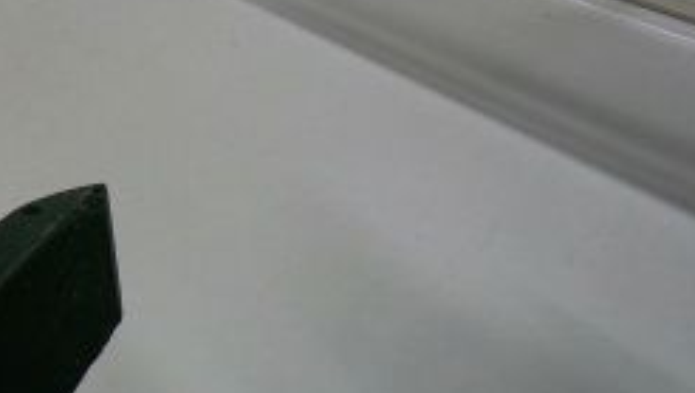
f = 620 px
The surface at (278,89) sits 187 millimeters from the camera.
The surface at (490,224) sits 149 millimeters from the camera.
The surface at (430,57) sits 183 millimeters from the camera.
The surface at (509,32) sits 183 millimeters from the camera.
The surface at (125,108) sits 194 millimeters from the camera.
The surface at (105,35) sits 216 millimeters from the camera.
